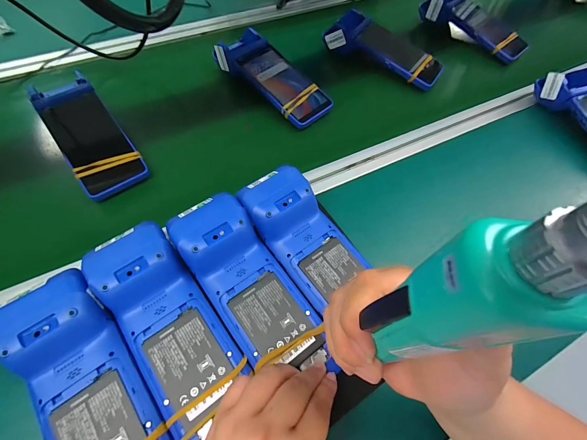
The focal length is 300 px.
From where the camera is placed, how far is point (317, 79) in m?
0.674

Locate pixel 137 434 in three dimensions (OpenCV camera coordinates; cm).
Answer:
(-13.1, 17.9, 24.9)

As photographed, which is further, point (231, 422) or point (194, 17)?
point (194, 17)

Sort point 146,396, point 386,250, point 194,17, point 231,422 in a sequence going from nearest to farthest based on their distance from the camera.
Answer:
point 231,422
point 146,396
point 194,17
point 386,250

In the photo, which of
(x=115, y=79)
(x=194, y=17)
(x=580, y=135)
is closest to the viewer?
(x=580, y=135)

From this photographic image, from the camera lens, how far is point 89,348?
277 mm

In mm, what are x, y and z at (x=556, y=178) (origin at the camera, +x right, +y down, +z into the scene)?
(472, -74, 534)

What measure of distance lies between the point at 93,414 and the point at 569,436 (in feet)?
1.235

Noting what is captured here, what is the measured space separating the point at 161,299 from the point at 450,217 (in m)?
0.678

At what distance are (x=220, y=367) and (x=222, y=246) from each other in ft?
0.376

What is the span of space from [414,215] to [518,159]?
0.256m

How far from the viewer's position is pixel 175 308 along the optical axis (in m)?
0.299

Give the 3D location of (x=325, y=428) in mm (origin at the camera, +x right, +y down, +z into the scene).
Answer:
(24, 154, 221)

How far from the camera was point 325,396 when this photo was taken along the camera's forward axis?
242 millimetres

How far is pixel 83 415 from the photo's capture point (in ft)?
0.830

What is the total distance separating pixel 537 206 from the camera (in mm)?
575

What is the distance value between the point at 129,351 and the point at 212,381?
0.086m

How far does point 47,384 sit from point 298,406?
0.224 metres

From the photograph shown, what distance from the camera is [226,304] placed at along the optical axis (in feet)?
0.995

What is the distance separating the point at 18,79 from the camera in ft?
1.695

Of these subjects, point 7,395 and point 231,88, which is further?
point 231,88

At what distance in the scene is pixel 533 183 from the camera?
1.880 ft

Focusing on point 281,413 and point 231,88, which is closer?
point 281,413
